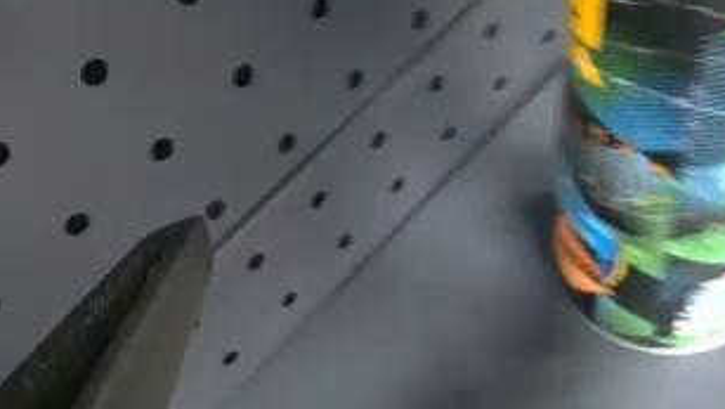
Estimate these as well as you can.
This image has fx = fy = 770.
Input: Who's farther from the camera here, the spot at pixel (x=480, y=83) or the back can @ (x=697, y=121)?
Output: I think the spot at pixel (x=480, y=83).
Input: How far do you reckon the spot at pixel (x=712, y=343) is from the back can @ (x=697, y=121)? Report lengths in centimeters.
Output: Estimated: 8.6 cm.
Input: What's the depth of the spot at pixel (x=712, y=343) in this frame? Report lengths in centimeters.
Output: About 21.3 cm from the camera.
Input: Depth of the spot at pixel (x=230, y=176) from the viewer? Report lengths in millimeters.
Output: 200 mm from the camera.
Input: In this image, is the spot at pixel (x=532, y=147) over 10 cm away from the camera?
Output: yes
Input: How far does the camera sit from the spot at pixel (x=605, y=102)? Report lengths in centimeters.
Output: About 16.7 cm from the camera.
